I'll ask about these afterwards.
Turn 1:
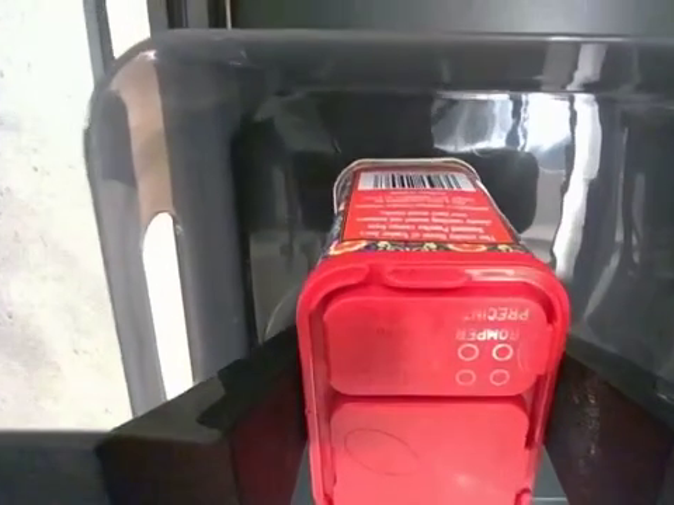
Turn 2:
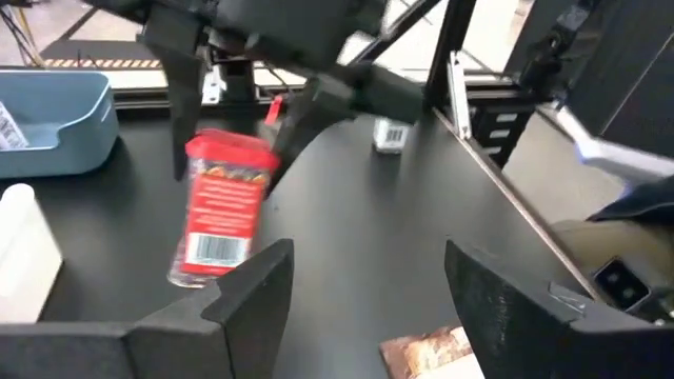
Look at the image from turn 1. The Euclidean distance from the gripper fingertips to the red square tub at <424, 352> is 33 millimetres.
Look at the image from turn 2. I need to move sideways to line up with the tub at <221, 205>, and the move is 70 millimetres to the left.
